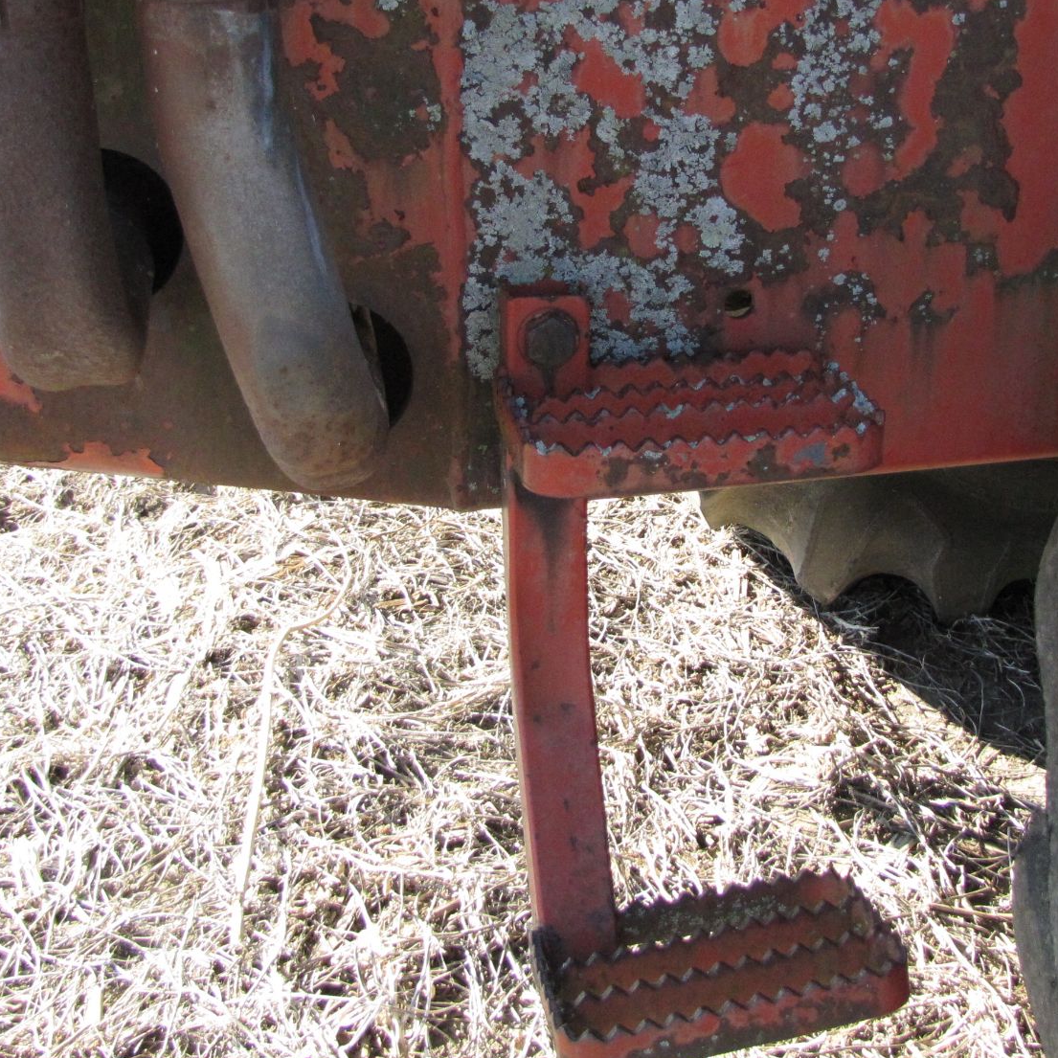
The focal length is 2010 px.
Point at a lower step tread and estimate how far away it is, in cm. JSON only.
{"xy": [726, 979], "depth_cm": 137.3}
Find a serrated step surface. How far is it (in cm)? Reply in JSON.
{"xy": [693, 427], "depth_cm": 134.3}
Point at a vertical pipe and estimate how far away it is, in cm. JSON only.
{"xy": [248, 199], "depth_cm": 123.6}
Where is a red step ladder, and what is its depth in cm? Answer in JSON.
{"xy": [563, 800], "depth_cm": 146.4}
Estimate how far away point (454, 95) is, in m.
1.358
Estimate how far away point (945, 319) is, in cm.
148.5
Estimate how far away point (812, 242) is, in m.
1.443
